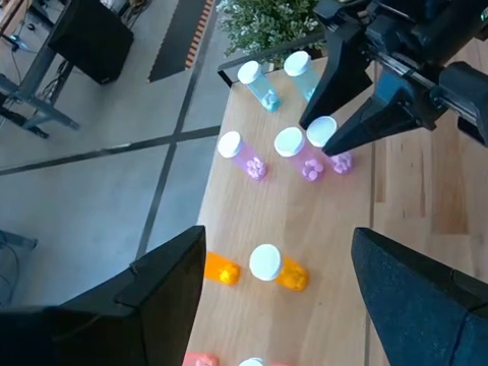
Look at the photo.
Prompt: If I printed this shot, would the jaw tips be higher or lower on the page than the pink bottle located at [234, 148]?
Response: Lower.

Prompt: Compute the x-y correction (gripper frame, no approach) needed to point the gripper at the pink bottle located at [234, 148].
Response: Left by 1.2 in; down by 0.8 in.

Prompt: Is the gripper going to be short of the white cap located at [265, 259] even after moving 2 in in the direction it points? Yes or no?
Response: Yes.

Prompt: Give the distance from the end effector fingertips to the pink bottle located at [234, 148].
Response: 8.8 in.

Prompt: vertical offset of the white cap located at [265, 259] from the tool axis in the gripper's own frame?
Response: Down by 3.2 in.

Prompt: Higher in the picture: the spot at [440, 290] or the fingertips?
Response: The fingertips.

